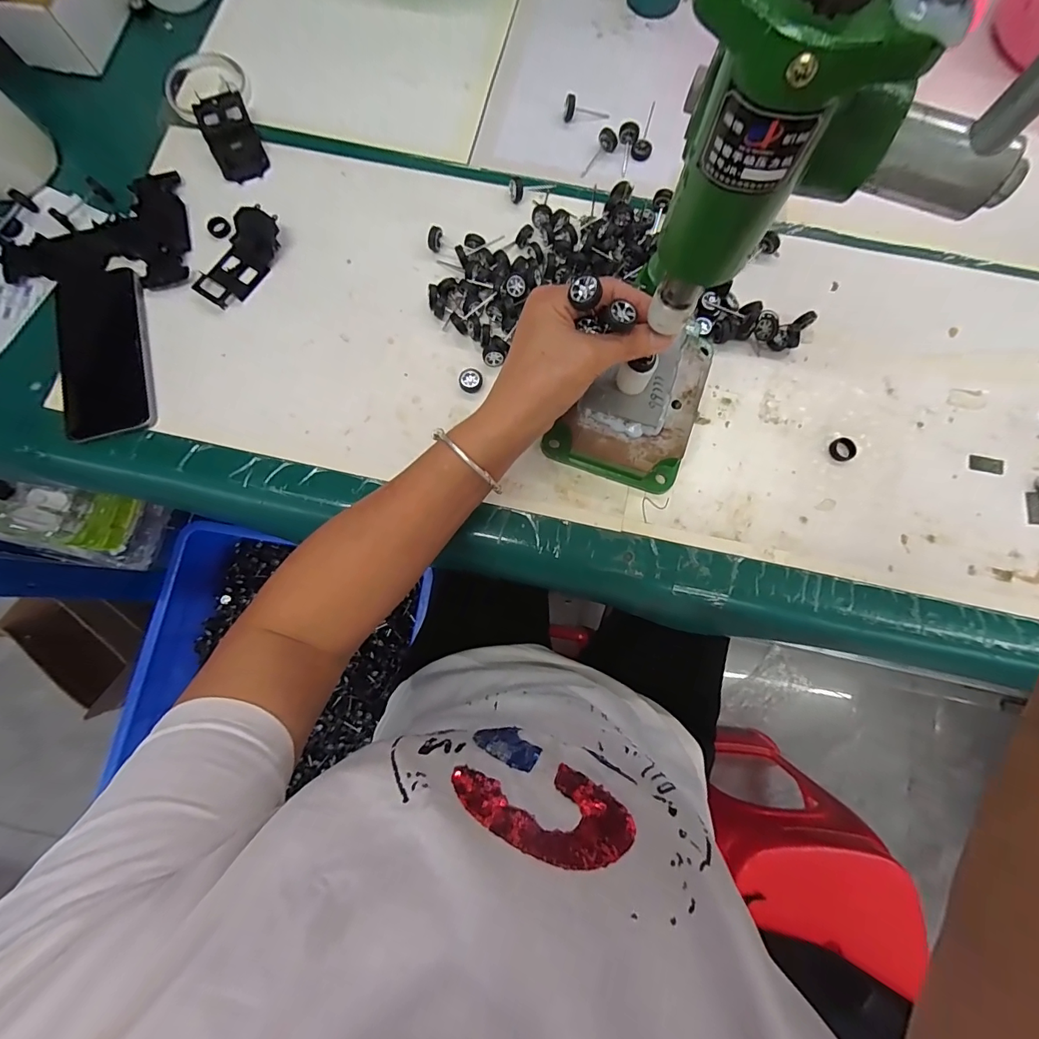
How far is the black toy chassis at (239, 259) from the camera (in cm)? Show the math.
Edge pixels: (252, 206), (224, 309)
Real span across the line of sight ≈ 9.9 cm
Span in pixels = √((252 - 224)² + (309 - 206)²) = 107 px
Focal length ≈ 450 px
Depth = focal length × real span / span in pixels = 450 × 9.9 / 107 = 41.6 cm
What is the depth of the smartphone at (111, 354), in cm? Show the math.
Edge pixels: (96, 271), (112, 435)
Real span across the line of sight ≈ 15.0 cm
Span in pixels = √((112 - 96)² + (435 - 271)²) = 165 px
Depth = focal length × real span / span in pixels = 450 × 15.0 / 165 = 40.9 cm
